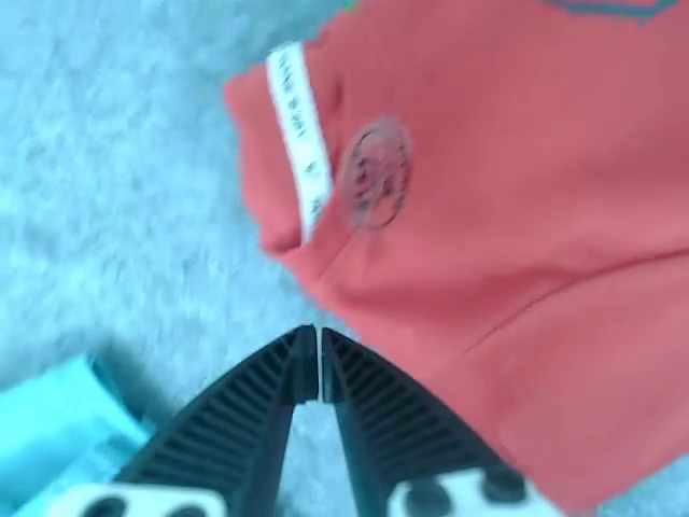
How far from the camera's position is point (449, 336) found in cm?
17.4

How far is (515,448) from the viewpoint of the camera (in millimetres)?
187

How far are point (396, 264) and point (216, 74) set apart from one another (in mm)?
89

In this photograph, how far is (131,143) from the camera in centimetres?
17.3

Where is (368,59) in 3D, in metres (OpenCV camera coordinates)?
(0.009, -0.065, 0.158)

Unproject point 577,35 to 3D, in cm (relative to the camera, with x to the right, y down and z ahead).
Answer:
(7.5, -7.2, 15.5)

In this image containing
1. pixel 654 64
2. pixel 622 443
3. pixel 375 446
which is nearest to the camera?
pixel 375 446

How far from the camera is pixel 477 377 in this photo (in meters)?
0.181

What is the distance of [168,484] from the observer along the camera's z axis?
79mm

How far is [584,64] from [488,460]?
13.3 centimetres

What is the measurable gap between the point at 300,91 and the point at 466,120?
0.056 metres

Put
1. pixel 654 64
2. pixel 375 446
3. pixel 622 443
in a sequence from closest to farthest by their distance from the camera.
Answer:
pixel 375 446 < pixel 654 64 < pixel 622 443

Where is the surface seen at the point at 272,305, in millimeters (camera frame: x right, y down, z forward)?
(-27, 17, 185)

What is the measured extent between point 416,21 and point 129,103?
10.1cm

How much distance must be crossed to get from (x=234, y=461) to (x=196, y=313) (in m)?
0.110

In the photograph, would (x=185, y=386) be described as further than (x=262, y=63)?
Yes

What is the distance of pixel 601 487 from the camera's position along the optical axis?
18.9 centimetres

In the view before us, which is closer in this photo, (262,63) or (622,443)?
(262,63)

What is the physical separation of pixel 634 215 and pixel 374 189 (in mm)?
88

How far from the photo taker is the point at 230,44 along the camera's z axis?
6.41 inches

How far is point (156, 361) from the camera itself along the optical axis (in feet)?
0.635

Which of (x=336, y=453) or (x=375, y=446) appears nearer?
(x=375, y=446)

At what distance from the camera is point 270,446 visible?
0.095 m
